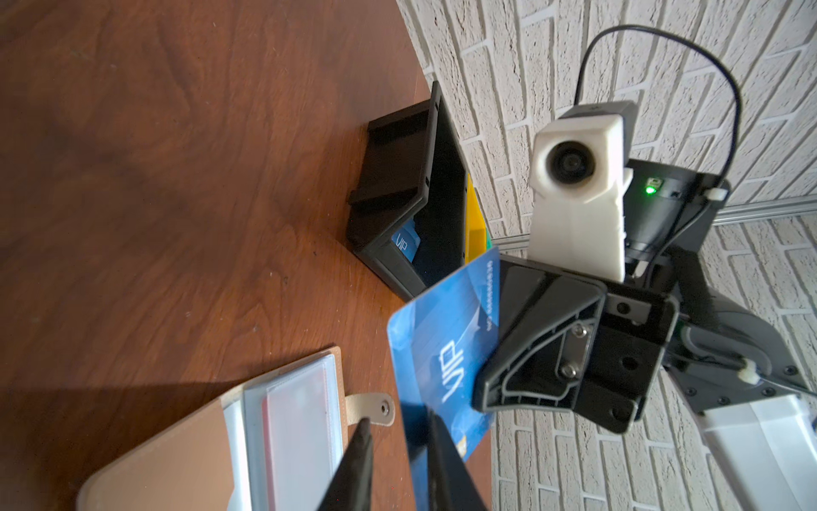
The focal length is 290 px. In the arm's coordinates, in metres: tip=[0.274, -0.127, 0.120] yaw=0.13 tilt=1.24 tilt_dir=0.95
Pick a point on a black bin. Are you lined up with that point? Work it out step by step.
Black bin: pixel (412, 182)
Going straight down, the gripper lands at: (203, 400)
Gap right in the image ≈ 0.094 m
Gap up in the image ≈ 0.148 m
Image right, in the arm's axes = (cos(yaw), sin(yaw)) = (cos(0.13), sin(0.13)) = (0.992, 0.130)
Image up, in the arm's axes = (-sin(yaw), cos(yaw)) = (-0.130, 0.992)
Move = gap right × image right + gap up × image up = 0.094 × (0.992, 0.130) + 0.148 × (-0.130, 0.992) = (0.074, 0.159) m
New position = tip + move = (0.274, -0.127) + (0.074, 0.159) = (0.348, 0.032) m
Length of the move = √(0.074² + 0.159²) = 0.175 m
Lined up (within 0.02 m)? 0.175 ≥ 0.02, so no
